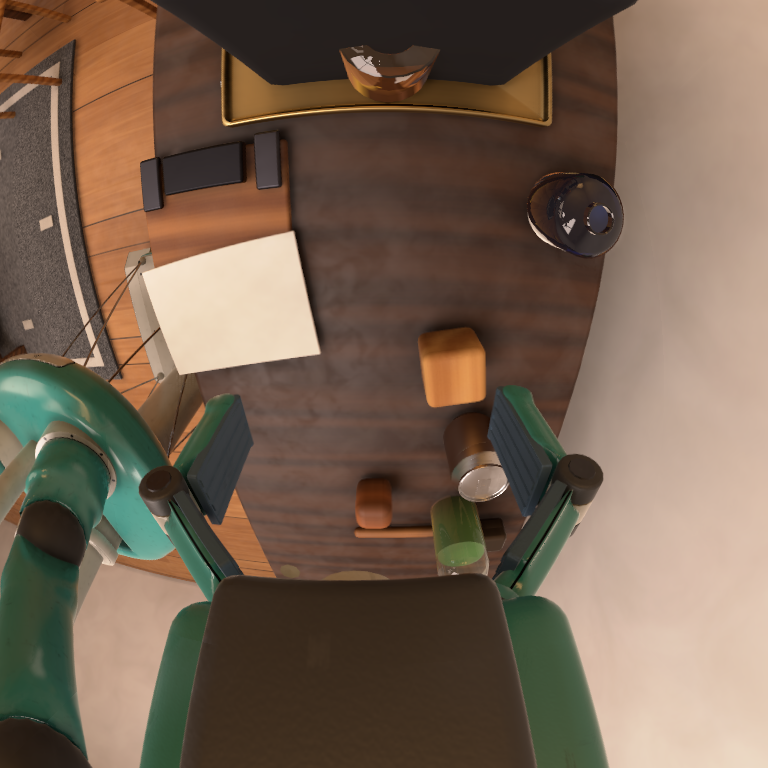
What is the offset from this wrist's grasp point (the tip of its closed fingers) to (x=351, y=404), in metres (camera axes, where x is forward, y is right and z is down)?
(0.280, -0.032, 0.012)

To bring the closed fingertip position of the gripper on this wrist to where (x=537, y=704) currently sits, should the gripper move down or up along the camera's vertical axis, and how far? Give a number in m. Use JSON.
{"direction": "down", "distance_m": 0.033}

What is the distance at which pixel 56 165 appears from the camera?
80.6 cm

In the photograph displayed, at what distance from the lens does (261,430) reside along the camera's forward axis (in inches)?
17.18

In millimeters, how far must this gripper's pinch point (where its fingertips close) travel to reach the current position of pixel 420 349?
216

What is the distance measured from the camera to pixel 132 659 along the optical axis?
1.708 meters

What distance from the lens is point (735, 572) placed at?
1.282ft

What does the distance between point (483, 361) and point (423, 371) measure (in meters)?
0.057

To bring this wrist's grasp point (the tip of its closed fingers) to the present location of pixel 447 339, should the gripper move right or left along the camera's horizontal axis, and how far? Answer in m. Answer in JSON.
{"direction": "right", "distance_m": 0.067}

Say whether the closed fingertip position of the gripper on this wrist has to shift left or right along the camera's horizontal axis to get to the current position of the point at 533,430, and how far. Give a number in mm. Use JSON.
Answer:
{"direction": "right", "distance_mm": 53}

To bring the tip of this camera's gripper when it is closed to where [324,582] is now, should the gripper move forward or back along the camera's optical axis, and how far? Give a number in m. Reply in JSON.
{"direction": "back", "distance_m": 0.102}

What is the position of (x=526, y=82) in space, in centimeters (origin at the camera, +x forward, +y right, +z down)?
(22.5, 13.0, -27.6)

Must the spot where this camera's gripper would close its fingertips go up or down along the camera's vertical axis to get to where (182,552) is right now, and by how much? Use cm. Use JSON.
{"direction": "down", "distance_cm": 3.3}

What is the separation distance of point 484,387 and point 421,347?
7.2 cm

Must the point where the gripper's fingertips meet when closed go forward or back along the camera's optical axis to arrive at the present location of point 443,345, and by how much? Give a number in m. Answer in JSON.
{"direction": "forward", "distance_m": 0.195}

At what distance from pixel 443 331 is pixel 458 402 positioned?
0.243 feet

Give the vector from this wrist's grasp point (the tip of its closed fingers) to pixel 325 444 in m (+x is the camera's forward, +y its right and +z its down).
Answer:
(0.312, -0.069, 0.065)

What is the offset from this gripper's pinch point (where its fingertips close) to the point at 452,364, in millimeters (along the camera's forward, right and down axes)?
(184, 68, -30)

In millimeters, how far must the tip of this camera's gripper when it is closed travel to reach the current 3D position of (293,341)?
245

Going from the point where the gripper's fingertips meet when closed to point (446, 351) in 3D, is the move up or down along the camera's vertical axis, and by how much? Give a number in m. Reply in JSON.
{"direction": "up", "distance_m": 0.042}
